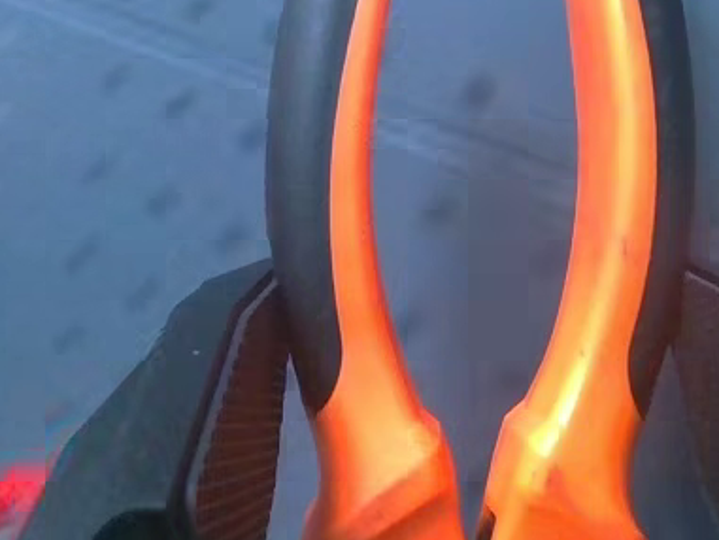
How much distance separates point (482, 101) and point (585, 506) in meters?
0.079

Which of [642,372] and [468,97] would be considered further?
[468,97]

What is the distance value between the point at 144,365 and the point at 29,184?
135 millimetres

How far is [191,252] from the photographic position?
16.7 cm

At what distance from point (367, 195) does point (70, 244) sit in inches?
4.88

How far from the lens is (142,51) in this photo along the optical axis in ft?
0.558

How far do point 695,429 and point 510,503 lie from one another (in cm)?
2.5

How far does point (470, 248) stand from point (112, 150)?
0.091m

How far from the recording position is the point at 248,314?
0.081 m

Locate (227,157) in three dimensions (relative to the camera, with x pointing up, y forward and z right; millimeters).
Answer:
(24, 161, -28)

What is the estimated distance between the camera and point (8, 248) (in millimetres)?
197

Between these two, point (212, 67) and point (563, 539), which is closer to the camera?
point (563, 539)

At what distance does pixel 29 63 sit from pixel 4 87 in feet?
0.037

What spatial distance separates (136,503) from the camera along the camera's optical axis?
6.1 cm

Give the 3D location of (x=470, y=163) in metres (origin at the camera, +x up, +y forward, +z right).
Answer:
(0.020, 0.137, 0.021)

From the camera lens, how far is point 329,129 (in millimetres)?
81

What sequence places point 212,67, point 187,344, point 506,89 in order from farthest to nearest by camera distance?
point 212,67 > point 506,89 > point 187,344

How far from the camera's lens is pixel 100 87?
17.7cm

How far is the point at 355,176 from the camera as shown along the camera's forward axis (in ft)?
0.271

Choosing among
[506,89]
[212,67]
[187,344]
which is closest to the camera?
[187,344]

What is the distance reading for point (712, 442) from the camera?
8.4 cm

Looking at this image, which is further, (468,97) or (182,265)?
(182,265)

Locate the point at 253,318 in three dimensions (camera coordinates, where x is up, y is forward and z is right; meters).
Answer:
(-0.005, 0.082, -0.011)
